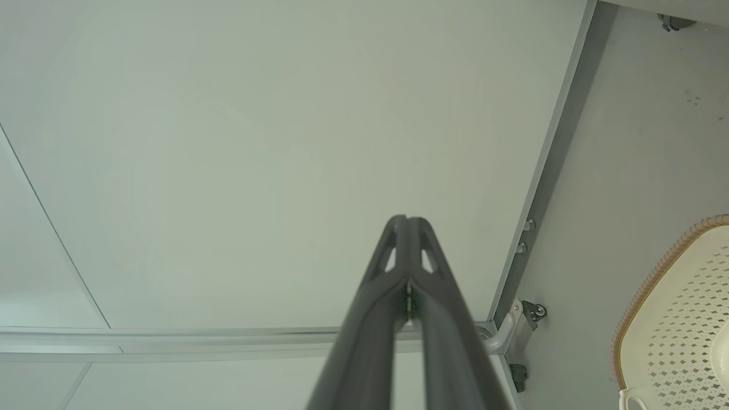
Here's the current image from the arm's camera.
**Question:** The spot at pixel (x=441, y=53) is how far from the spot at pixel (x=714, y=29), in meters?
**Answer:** about 0.42 m

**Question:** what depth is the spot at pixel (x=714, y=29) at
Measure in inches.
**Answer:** about 17 in

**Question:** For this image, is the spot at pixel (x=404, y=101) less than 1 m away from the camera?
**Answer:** yes

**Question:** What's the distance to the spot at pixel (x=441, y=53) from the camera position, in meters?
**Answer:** about 0.68 m

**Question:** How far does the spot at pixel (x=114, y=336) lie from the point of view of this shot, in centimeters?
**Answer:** about 106 cm

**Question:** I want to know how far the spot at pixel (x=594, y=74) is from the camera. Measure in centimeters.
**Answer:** about 71 cm

